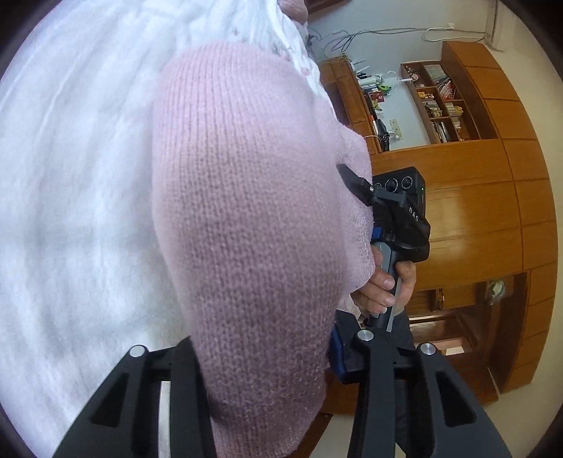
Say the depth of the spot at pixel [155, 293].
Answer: 10.8 centimeters.
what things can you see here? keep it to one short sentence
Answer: a pink knit garment, a white cloth, black grippers, a hand, wooden cabinets with shelves, and some cables.
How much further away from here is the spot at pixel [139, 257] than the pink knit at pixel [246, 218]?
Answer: 3.8 centimeters.
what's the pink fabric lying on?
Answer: a white cloth surface
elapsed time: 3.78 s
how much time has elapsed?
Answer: 3.78 seconds have elapsed.
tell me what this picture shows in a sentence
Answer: a wide-angle view of a black gripper at a piece of pink knit fabric over a white cloth, with a hand holding another black gripper device and wooden cabinets in the background.
